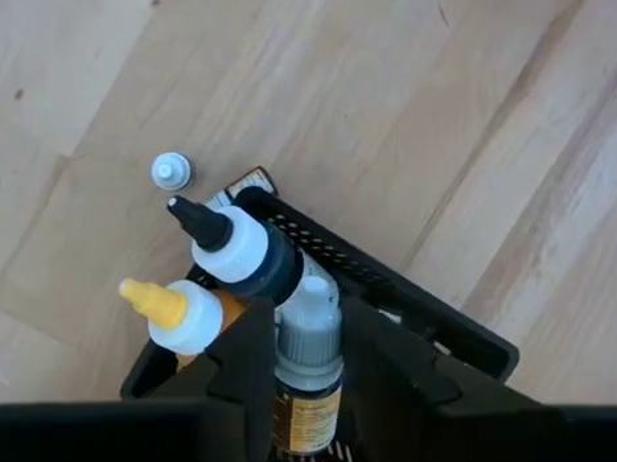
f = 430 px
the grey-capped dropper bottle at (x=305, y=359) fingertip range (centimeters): 1.8
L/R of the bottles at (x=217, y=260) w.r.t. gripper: left
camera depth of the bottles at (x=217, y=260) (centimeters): 14.7
